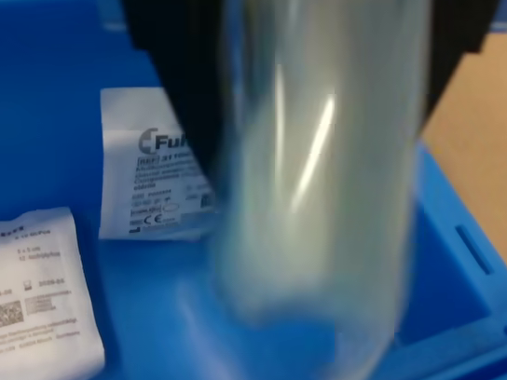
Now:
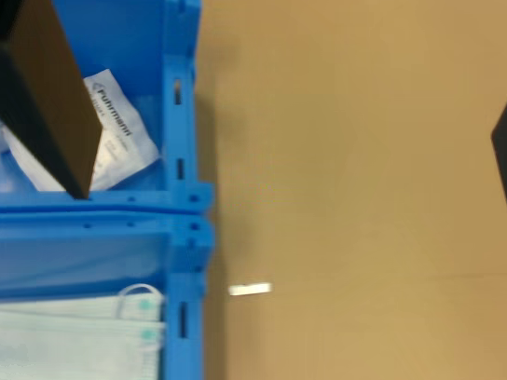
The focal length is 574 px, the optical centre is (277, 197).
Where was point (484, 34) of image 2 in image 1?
out of view
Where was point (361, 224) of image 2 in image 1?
out of view
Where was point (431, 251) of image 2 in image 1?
out of view
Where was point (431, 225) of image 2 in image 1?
out of view
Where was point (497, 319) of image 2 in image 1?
out of view
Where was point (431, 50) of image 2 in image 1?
out of view
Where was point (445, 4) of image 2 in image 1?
out of view
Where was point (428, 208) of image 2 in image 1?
out of view
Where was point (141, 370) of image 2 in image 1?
out of view
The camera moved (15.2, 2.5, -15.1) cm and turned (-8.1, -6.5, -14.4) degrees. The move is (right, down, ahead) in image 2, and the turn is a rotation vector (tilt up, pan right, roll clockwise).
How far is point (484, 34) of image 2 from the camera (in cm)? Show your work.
Same point in image 1: out of view, so can't triangulate
Depth ~ 45.7 cm
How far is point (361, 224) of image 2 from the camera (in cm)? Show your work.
Same point in image 1: out of view, so can't triangulate
Depth ~ 40.4 cm
